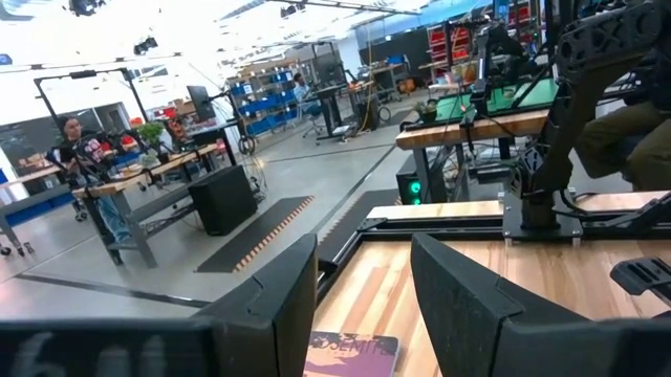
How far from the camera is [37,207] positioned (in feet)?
14.732

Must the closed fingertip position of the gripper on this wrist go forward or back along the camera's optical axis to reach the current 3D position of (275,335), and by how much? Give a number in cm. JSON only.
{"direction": "back", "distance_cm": 5.3}

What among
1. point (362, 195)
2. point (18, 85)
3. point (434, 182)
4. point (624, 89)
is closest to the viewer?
point (624, 89)

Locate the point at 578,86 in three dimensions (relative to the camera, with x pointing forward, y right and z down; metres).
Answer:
(0.411, 0.294, -0.128)

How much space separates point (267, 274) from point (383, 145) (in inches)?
189.20

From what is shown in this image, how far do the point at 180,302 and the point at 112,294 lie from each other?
818 millimetres

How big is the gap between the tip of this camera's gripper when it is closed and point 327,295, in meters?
0.555

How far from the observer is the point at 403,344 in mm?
486

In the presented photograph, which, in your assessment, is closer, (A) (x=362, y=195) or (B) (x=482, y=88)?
(B) (x=482, y=88)

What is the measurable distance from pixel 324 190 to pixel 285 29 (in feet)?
10.670

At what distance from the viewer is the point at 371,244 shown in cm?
77.4

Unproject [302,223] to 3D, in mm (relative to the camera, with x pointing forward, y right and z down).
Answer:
(3088, -322, 295)

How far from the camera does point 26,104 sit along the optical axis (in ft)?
13.483

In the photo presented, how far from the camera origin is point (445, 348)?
0.082 m

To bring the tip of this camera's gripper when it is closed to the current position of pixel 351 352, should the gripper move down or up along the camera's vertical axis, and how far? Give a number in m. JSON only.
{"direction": "down", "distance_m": 0.213}

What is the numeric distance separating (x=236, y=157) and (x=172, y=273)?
2.128 meters

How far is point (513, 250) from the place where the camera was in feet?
2.027

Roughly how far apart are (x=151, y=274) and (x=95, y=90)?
2.566 metres

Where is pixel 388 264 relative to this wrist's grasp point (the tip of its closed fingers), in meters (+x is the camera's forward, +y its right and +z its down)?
(0.571, 0.091, 0.128)

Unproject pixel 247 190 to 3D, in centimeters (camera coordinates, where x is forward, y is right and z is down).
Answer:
(365.0, -96.6, -1.0)

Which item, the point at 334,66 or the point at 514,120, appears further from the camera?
the point at 334,66

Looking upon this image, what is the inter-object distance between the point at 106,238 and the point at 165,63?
2.902 meters

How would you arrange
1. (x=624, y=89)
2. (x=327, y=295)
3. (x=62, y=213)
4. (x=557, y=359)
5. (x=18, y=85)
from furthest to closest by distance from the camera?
1. (x=62, y=213)
2. (x=18, y=85)
3. (x=624, y=89)
4. (x=327, y=295)
5. (x=557, y=359)

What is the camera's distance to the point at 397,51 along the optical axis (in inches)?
207.37

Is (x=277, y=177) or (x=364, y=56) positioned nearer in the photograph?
(x=277, y=177)

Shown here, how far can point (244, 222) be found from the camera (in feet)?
11.516

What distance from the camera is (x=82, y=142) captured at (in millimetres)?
3079
